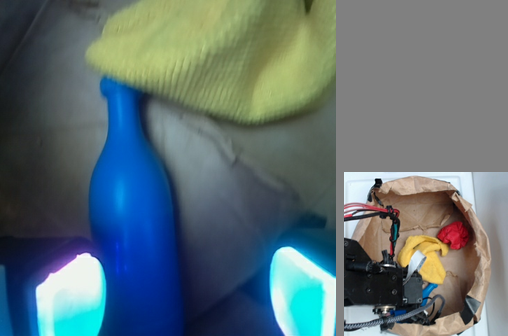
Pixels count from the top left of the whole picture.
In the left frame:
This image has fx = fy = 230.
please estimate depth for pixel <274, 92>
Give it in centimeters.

Around 10 cm

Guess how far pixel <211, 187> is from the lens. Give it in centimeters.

Around 11 cm

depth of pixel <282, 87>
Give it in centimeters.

Around 9 cm

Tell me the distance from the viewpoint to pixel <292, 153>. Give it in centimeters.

Around 10 cm

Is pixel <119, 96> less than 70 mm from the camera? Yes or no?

No

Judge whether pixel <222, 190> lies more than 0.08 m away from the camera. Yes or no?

Yes

